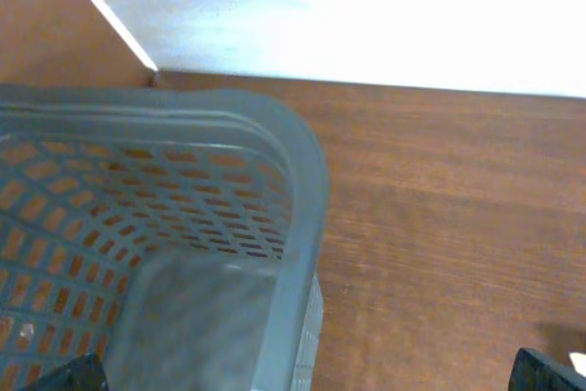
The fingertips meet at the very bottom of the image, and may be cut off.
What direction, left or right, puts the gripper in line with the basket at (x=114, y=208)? Should be left.
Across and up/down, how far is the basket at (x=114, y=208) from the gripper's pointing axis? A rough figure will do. It's 0.20 m left and 0.09 m down in the gripper's frame.
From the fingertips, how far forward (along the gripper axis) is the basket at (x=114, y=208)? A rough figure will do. 0.30 m in the pointing direction.
